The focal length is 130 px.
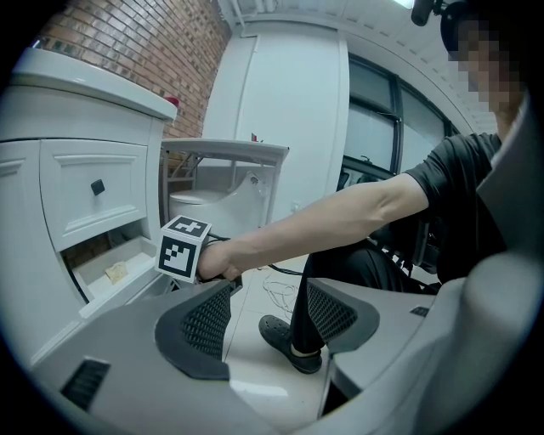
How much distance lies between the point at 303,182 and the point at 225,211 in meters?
0.748

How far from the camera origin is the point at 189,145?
55.1 cm

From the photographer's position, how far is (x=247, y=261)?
0.196 metres

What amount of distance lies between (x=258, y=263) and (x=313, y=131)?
1.222 metres

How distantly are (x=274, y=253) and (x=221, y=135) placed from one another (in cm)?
131.2

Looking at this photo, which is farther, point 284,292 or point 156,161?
point 284,292

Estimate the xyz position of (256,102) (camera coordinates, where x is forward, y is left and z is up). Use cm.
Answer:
(96.0, 14.5, 107.4)

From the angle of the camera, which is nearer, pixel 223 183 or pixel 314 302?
pixel 314 302

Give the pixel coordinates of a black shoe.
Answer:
(289, 341)

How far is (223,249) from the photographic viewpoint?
0.192m

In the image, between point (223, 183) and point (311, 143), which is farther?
point (223, 183)

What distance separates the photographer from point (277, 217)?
3.994 ft

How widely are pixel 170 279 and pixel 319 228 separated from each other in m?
0.243

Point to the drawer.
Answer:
(111, 273)

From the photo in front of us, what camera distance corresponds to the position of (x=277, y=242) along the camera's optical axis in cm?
18.9

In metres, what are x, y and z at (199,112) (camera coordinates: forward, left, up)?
(0.926, 0.690, 0.999)

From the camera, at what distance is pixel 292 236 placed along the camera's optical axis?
187 mm

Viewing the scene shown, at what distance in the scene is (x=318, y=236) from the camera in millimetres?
183

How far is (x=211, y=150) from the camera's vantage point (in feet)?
2.015
